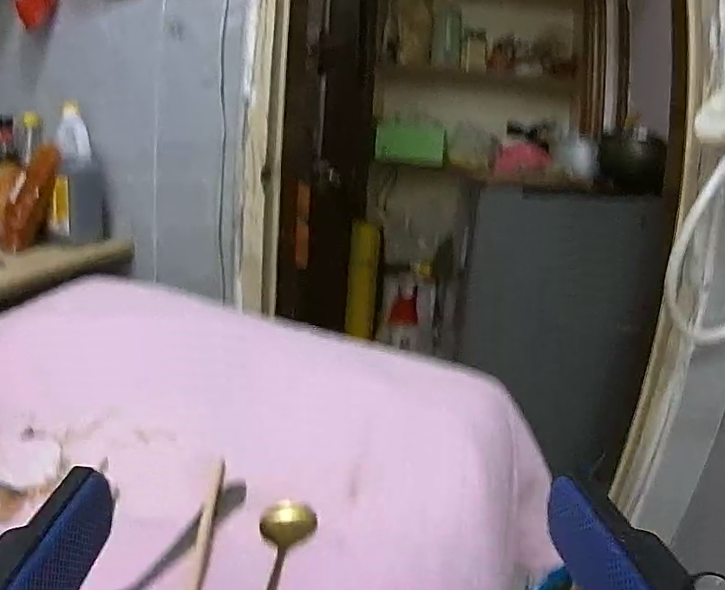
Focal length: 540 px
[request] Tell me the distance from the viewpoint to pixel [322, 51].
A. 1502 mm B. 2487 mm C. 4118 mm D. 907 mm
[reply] A
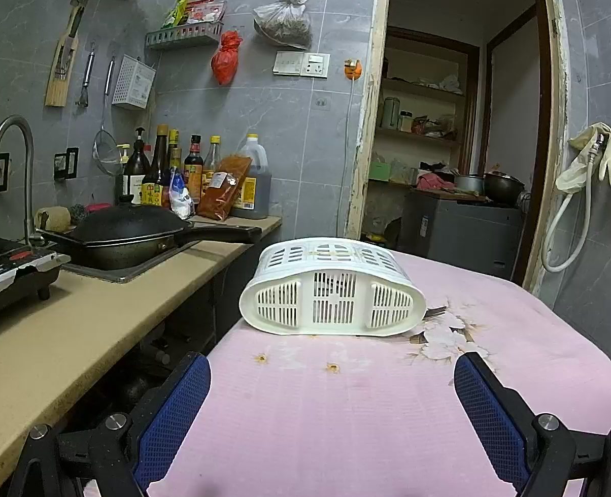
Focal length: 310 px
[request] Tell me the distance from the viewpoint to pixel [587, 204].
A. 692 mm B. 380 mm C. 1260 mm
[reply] A
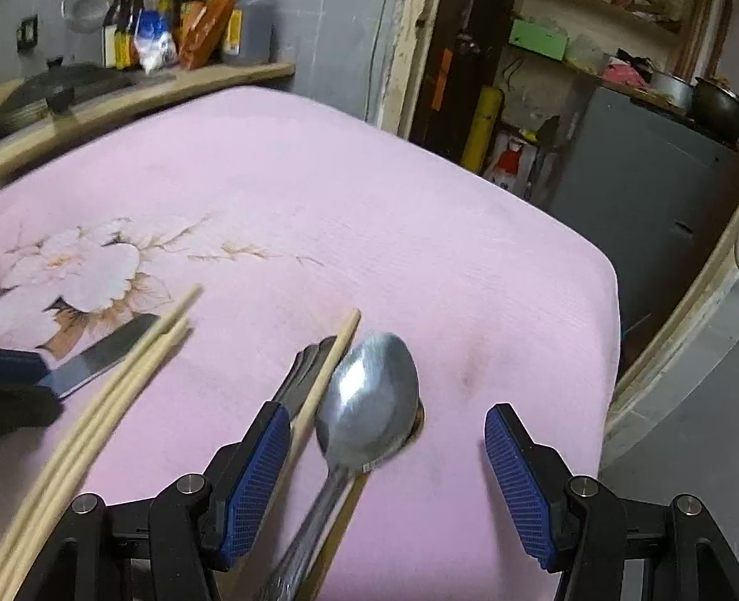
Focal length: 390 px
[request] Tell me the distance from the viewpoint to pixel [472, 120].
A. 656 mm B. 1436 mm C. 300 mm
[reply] B
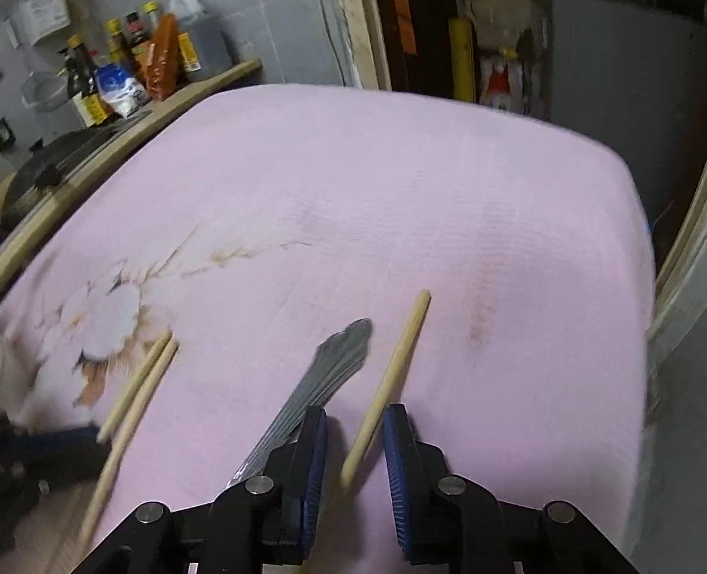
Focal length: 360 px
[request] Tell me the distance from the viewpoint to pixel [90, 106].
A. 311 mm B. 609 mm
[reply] B
